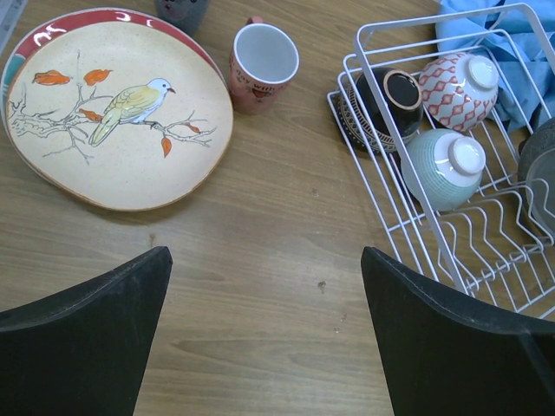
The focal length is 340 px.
(1) What depth would a depth sensor at the camera report for the pink patterned bowl?
A: 4.420 meters
B: 2.061 meters
C: 0.448 meters
D: 0.961 meters
Solution: C
(2) The cream plate less wide than 0.08 meters?
A: No
B: Yes
Solution: A
(3) Can you tell how far the cream plate is from the camera?
A: 0.662 meters
B: 0.334 meters
C: 1.311 meters
D: 2.597 meters
Solution: B
